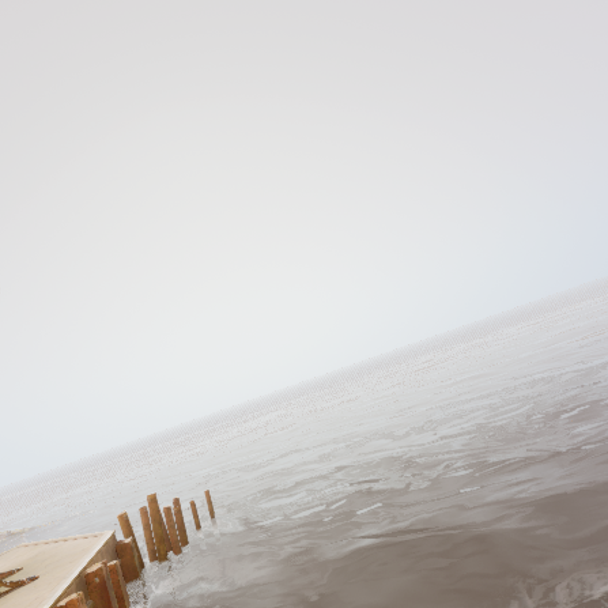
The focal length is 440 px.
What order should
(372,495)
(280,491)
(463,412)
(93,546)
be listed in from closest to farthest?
(93,546), (372,495), (280,491), (463,412)

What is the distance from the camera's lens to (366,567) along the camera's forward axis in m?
10.2

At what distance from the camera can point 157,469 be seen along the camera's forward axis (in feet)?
175

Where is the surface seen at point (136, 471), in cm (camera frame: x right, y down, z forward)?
(-2541, 2547, 6251)

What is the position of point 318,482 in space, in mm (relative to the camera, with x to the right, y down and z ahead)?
(606, 8325, 19839)

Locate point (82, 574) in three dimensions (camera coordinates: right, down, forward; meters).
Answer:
(-4.72, 5.77, 8.58)

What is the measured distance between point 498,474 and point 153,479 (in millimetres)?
39953

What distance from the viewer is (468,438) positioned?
18976mm

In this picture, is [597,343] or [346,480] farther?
[597,343]

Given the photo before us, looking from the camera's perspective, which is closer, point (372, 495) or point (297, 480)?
point (372, 495)

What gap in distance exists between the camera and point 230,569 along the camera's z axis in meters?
12.7

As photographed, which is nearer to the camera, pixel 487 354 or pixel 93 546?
pixel 93 546

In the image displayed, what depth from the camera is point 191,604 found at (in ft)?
36.3

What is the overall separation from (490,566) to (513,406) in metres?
15.4

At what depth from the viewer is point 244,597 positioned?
10.5 m

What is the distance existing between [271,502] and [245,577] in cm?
730

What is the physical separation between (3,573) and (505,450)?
15.7 m

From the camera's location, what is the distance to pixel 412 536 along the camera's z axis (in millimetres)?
11084

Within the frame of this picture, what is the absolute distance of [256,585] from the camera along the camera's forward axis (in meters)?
11.0

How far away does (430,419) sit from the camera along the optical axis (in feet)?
85.8

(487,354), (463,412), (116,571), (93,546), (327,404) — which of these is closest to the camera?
(116,571)

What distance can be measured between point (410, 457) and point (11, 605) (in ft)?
49.9

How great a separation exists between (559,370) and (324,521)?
68.1 feet
